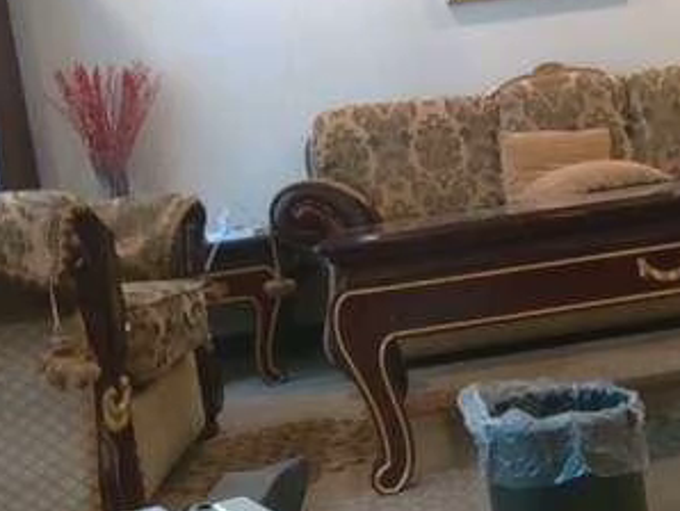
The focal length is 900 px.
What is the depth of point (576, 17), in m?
3.898
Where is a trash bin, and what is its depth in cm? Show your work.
Position in the image: (562, 445)
Opposite edges: (482, 468), (644, 463)
Size in the image = sqrt((644 - 482)^2 + (468 - 463)^2) = 162 px
Physical size ≈ 21.4 cm
Distance from the camera = focal length * physical size / size in the image = 900 * 21.4 / 162 = 118.9 cm
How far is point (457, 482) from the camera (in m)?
1.796
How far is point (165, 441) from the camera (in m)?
1.975
